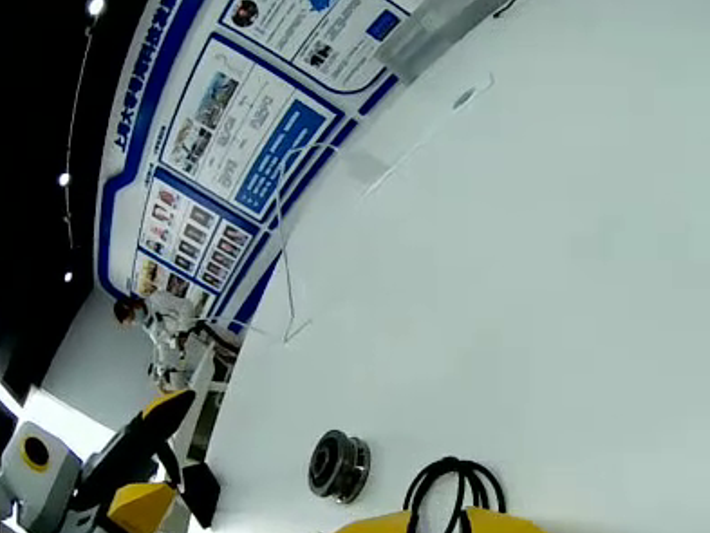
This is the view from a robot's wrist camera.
The estimated depth of the point at x=604, y=37 from the camera is 24.2 centimeters.
From the lens, the point at x=358, y=474 is about 18.9 centimeters away.
Given the point at x=602, y=515 and the point at x=248, y=235, the farther one from the lens is the point at x=248, y=235.
Between the point at x=400, y=221 and the point at x=629, y=179, the more distant from the lens is the point at x=400, y=221.
The estimated depth of the point at x=649, y=374 from the camera is 9.0 centimeters.
The distance separating the point at x=602, y=515 and the point at x=649, y=374 is roughly 4.8 centimeters.
